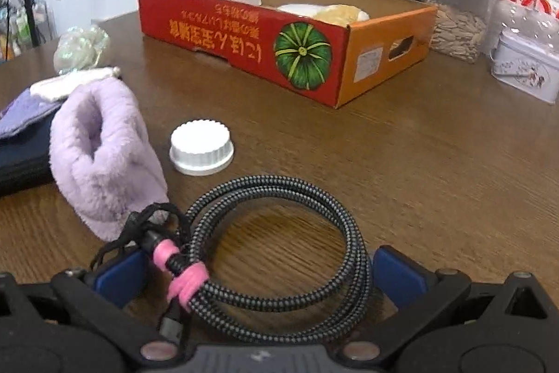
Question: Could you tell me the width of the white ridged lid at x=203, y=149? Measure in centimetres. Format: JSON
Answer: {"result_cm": 3.9}

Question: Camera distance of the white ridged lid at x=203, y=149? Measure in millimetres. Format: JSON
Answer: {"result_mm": 201}

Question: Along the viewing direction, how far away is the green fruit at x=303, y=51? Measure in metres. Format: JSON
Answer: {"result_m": 0.264}

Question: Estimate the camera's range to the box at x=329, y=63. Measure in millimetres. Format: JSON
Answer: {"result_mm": 253}

